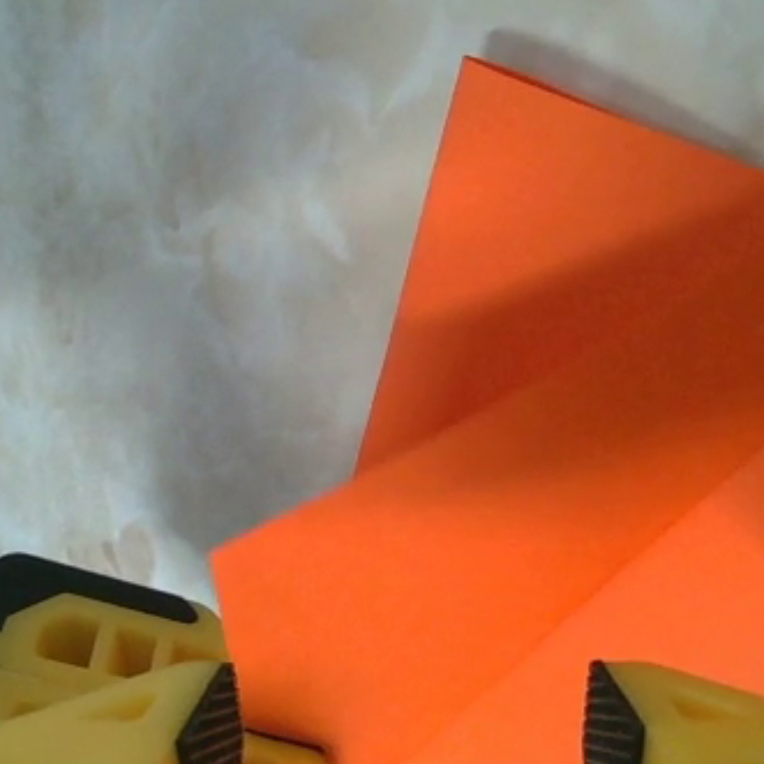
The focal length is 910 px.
Input: What is the projected distance from the fingertips to the orange paper at (709, 472) along the approach direction in mm?
Output: Roughly 27 mm
Input: So is the orange paper at (709, 472) left of the fingers, or right of them?
Output: Right
Input: My hand camera: how far up or down to the orange paper at (709, 472) from my aim in mm?
Output: 11 mm up
